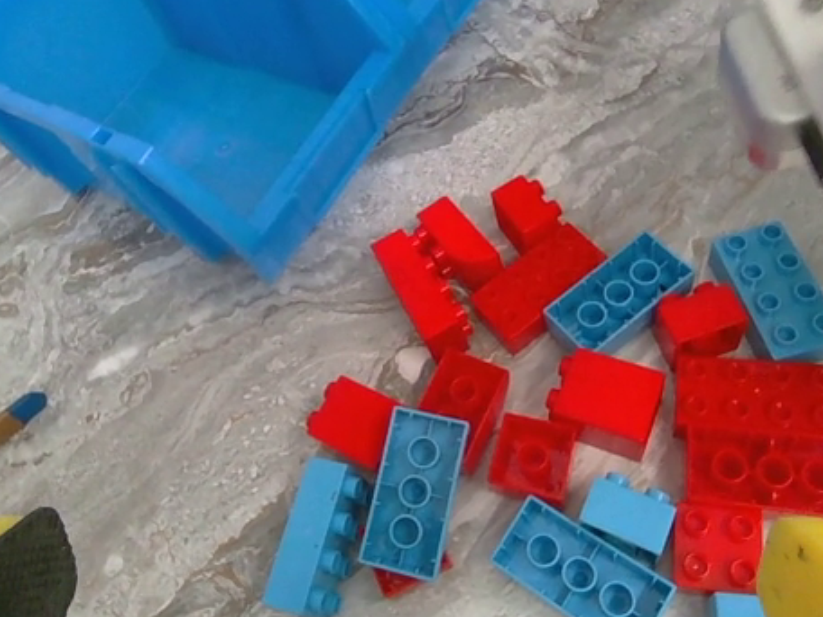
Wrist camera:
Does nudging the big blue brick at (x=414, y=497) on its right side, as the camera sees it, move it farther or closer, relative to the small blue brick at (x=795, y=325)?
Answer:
farther
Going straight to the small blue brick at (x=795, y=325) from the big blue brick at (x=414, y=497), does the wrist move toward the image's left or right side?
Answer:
right
